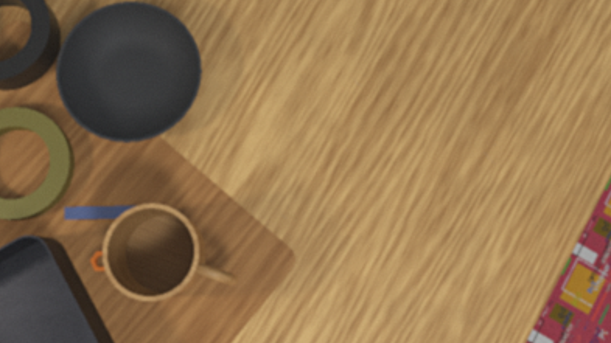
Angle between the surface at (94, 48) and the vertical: 53°
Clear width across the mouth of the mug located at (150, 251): 0.08 m
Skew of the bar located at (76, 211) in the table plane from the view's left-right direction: 2°
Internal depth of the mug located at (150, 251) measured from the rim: 0.11 m
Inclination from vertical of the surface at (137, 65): 90°
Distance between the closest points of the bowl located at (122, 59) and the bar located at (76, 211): 0.07 m
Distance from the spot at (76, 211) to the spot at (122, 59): 0.17 m
